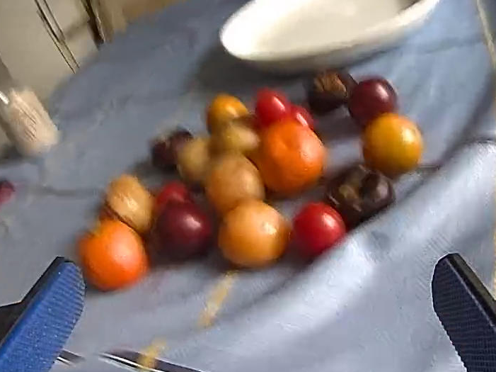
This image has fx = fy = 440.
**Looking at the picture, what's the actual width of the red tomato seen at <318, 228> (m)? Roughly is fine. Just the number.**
0.03

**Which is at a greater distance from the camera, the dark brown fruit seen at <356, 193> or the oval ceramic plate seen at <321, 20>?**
oval ceramic plate

